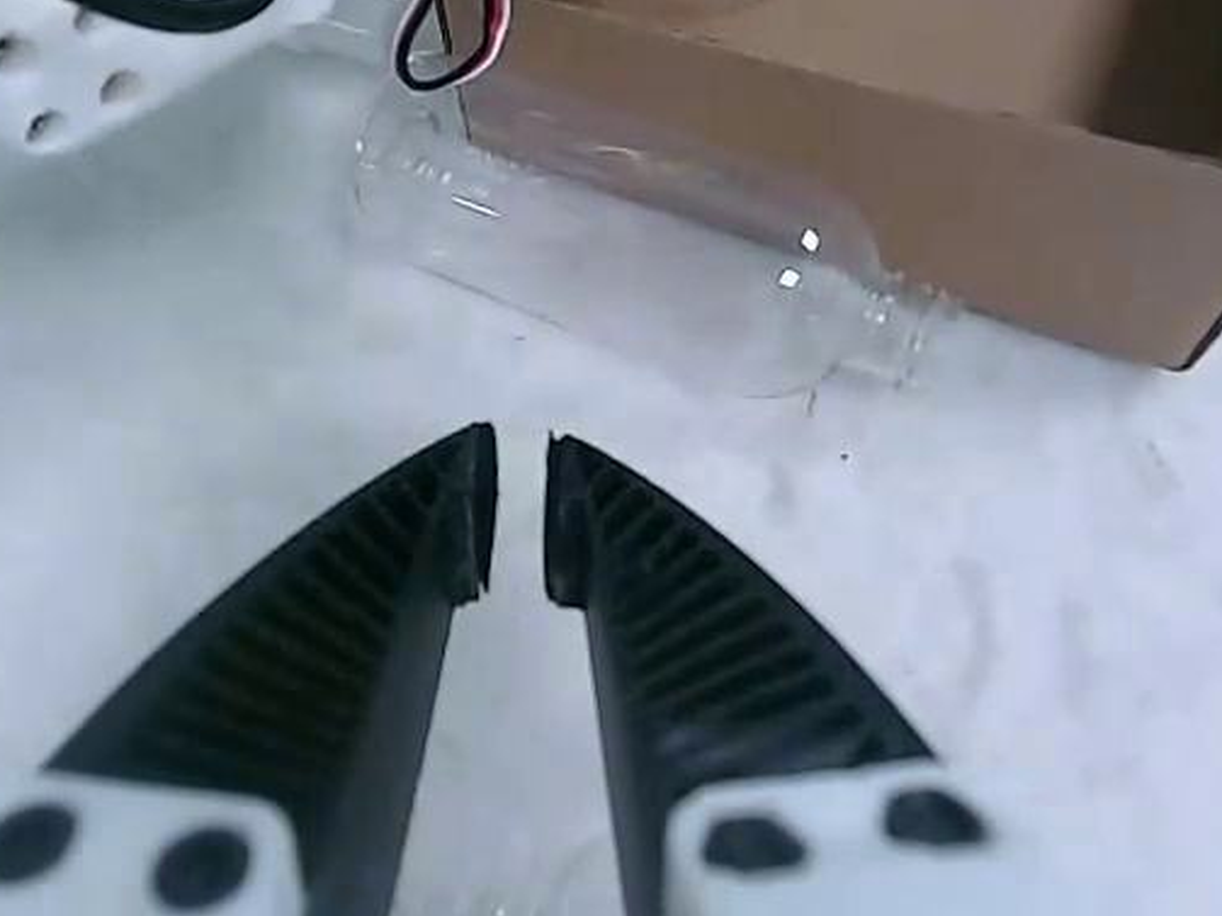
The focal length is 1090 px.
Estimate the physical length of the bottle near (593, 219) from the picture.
13.0 centimetres
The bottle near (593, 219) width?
4.5 centimetres
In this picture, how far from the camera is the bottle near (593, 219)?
23.4 centimetres
